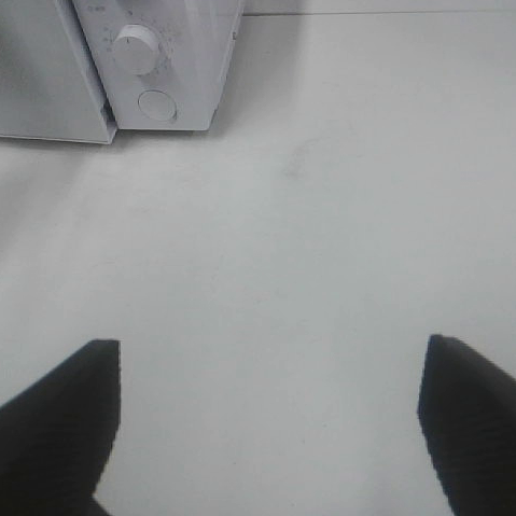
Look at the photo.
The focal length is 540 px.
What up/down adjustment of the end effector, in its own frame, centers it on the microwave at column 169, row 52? up by 5.5 centimeters
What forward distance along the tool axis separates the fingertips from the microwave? 38.9 centimeters
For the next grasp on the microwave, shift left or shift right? left
